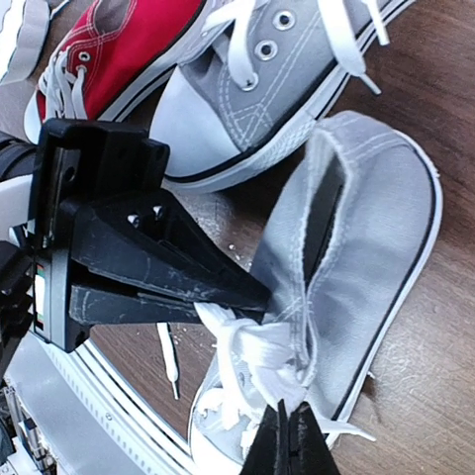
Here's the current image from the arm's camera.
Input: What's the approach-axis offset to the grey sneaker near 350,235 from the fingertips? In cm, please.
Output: 5.0 cm
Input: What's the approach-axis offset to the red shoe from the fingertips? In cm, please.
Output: 15.3 cm
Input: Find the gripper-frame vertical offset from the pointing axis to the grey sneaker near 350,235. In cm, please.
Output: 3.8 cm up
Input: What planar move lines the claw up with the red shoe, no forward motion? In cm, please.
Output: 10.9 cm to the left and 12.7 cm up
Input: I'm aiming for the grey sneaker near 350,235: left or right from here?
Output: Right
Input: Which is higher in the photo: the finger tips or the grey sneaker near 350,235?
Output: The grey sneaker near 350,235
